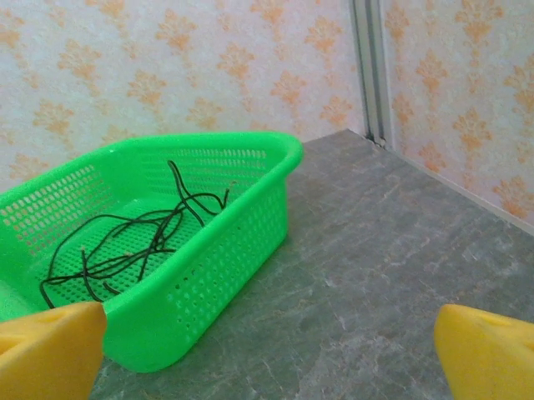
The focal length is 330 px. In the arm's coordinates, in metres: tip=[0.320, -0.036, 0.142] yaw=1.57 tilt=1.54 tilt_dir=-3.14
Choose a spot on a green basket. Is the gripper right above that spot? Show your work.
Green basket: pixel (162, 314)
Spot straight below the gripper: below the picture
Offset right in the picture ≈ -0.091 m
Offset up in the picture ≈ 0.083 m
Picture right, in the arm's axes = (cos(yaw), sin(yaw)) = (cos(1.57), sin(1.57)) = (0.001, 1.000)
Picture up, in the arm's axes = (-sin(yaw), cos(yaw)) = (-1.000, 0.001)
Move = offset right × picture right + offset up × picture up = -0.091 × (0.001, 1.000) + 0.083 × (-1.000, 0.001) = (-0.083, -0.091) m
Target = tip + move = (0.320, -0.036) + (-0.083, -0.091) = (0.237, -0.127) m
Distance to move = √((-0.083)² + (-0.091)²) = 0.123 m
Lined up (within 0.02 m)? 0.123 ≥ 0.02, so no
